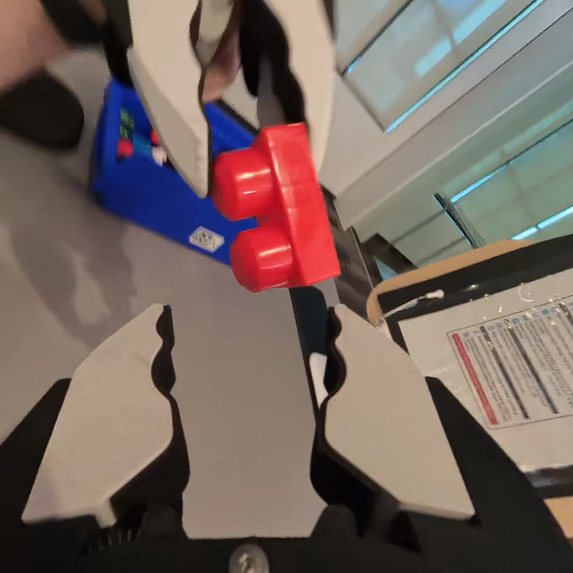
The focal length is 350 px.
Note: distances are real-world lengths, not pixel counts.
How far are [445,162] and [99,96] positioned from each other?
348.8cm

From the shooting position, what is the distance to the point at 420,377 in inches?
3.62

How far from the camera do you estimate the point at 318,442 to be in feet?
0.234

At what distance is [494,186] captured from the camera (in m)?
4.384

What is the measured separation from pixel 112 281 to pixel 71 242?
5.5cm

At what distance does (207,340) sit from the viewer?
420 mm

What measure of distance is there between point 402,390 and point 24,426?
0.089 m

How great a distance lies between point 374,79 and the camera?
310.2 centimetres

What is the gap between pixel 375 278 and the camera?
365.9cm

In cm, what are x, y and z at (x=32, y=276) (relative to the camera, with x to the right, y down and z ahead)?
(-23.3, -0.7, 29.8)

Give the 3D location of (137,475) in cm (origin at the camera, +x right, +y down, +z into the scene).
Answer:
(-2.9, 3.7, 6.0)

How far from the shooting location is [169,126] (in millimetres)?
137

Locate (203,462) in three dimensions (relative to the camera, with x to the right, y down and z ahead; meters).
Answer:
(-0.085, 0.182, 0.328)

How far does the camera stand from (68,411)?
7.3cm

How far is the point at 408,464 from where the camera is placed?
68 mm
